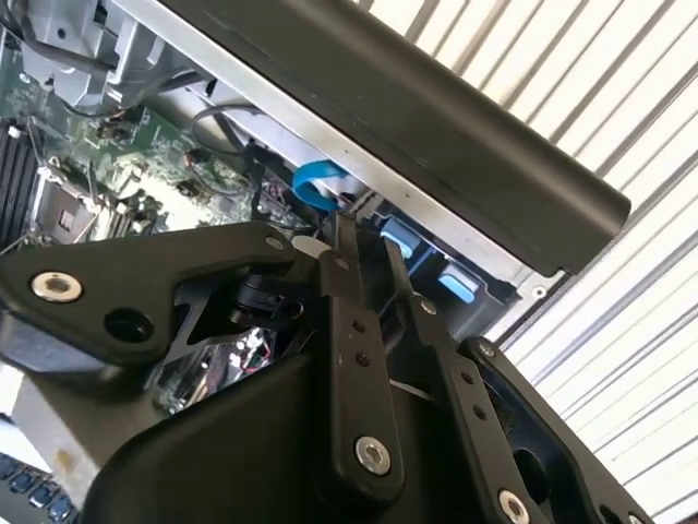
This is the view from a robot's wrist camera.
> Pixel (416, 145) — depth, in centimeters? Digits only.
15.3
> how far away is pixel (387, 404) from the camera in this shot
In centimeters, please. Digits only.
7.6
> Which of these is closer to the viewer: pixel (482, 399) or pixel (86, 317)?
pixel (86, 317)
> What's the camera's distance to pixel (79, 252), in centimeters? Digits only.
7.6
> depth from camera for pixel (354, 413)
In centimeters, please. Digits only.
7.0
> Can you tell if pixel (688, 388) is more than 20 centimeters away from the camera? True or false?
true
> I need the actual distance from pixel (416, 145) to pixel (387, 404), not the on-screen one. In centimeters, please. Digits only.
10.2
